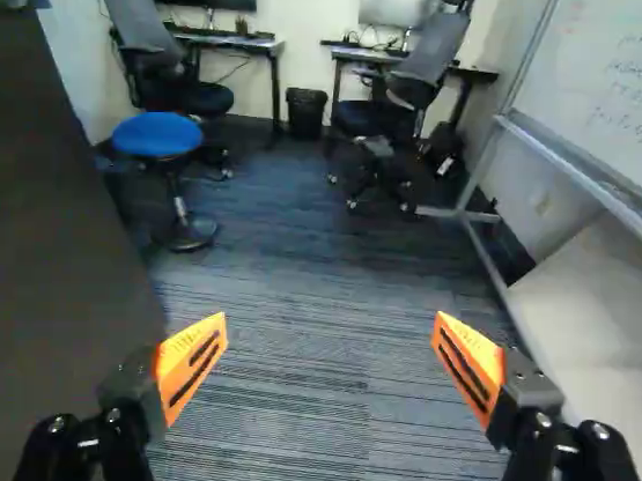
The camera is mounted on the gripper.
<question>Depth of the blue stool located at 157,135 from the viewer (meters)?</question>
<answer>about 1.097 meters</answer>
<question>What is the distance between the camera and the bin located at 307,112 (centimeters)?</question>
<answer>about 260.1 centimeters</answer>
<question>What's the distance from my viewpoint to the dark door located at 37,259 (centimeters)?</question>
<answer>about 47.1 centimeters</answer>
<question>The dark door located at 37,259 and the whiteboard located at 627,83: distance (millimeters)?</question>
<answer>about 1492 millimeters</answer>
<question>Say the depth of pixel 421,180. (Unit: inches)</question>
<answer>about 89.6 inches</answer>
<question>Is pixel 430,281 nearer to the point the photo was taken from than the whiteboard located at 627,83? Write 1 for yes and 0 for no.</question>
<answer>0</answer>
